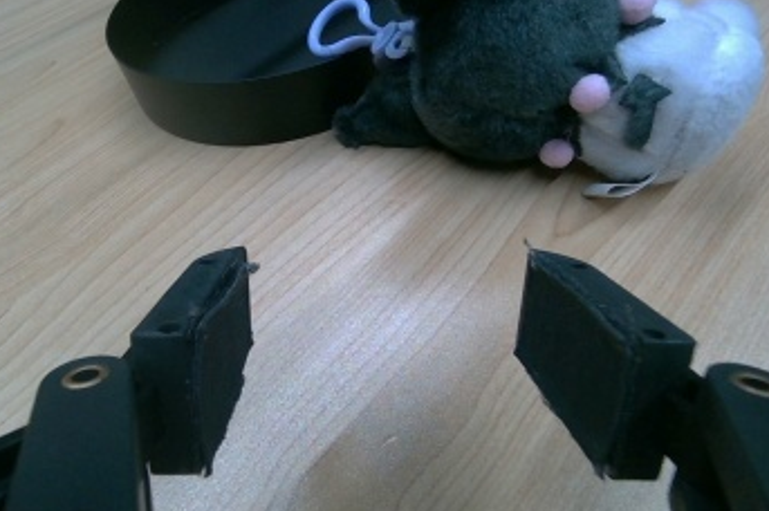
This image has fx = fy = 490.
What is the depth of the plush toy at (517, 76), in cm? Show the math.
Actual span ≈ 10.6 cm
Opposite edges: (390, 59), (748, 108)
Span in the image = sqrt((748 - 390)^2 + (108 - 59)^2) = 361 px
Distance = focal length * actual span / span in the image = 490 * 10.6 / 361 = 14.4 cm
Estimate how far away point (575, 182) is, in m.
0.170
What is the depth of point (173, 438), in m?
0.074
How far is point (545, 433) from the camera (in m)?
0.122
